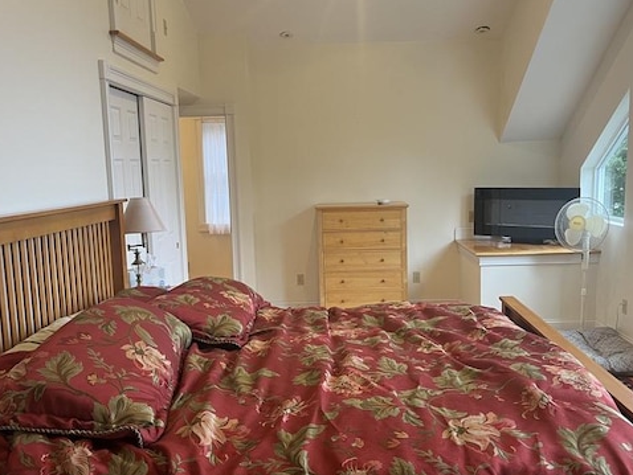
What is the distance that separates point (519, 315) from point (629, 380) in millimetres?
1503

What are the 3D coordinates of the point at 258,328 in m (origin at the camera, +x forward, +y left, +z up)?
(2.77, 0.26, -0.41)

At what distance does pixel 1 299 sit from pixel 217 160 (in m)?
4.43

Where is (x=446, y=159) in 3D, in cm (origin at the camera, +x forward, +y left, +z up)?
(590, -122, 73)

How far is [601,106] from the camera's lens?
16.2 feet

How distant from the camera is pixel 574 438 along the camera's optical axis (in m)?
1.63

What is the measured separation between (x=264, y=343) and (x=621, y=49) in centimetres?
363

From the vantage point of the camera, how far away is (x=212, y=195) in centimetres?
670

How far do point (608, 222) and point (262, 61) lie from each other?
3.28 metres

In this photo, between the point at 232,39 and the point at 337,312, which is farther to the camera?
the point at 232,39

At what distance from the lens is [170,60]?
474 cm

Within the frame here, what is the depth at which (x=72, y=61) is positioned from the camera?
309 centimetres

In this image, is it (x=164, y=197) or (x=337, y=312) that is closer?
(x=337, y=312)

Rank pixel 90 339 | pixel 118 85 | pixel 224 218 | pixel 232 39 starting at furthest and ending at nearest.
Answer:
pixel 224 218, pixel 232 39, pixel 118 85, pixel 90 339

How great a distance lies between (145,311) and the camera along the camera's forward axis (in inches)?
90.8

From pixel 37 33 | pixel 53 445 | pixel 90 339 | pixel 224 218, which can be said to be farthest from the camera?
pixel 224 218

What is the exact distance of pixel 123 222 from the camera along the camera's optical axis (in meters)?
3.45

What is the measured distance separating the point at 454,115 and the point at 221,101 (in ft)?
7.02

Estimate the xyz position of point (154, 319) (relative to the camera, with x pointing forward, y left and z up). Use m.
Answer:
(2.28, 0.59, -0.30)

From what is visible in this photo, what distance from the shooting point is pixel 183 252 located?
5.10 metres

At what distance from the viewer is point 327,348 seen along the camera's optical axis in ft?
8.00

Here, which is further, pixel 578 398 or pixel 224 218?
pixel 224 218

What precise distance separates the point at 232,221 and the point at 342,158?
1.20 metres
